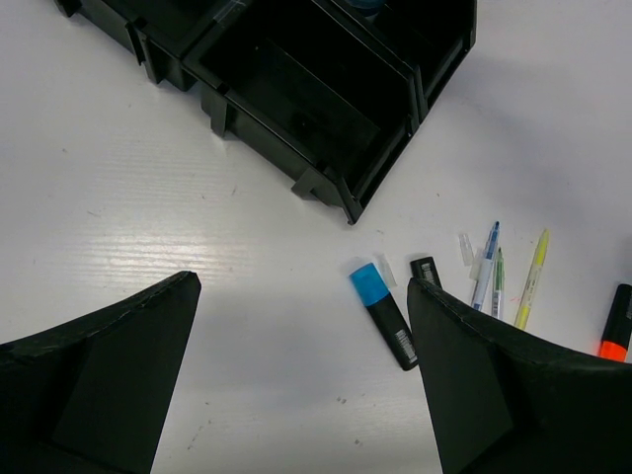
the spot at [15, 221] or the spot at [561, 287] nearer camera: spot at [15, 221]
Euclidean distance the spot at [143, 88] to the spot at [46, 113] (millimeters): 79
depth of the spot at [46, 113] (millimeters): 315
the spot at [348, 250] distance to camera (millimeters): 368
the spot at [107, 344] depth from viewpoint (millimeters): 87
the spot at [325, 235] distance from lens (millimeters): 364
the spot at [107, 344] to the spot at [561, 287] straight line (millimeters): 466
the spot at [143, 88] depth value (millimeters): 336
